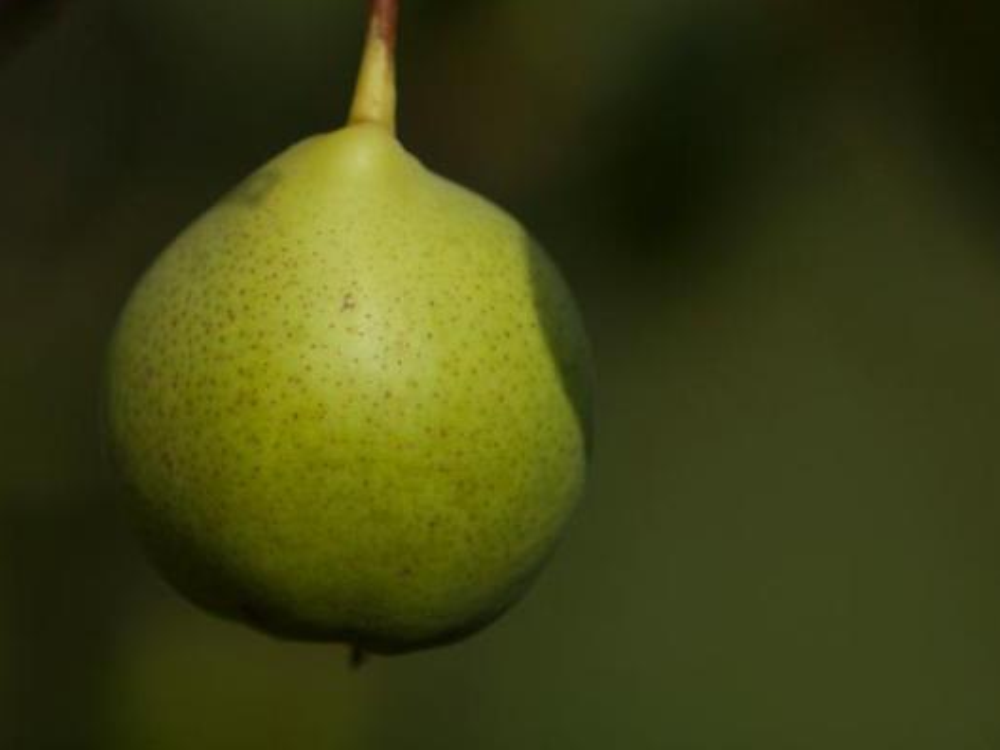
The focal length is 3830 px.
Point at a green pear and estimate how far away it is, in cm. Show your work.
Pixel: (351, 396)
Edge pixels: (357, 648), (372, 52)
Apparent size = sqrt((372 - 357)^2 + (648 - 52)^2) = 596 px
True size: about 6.5 cm
Distance from the camera = focal length * true size / apparent size = 3830 * 6.5 / 596 = 41.8 cm
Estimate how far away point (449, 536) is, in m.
0.414
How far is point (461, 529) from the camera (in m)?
0.415
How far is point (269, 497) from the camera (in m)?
0.412
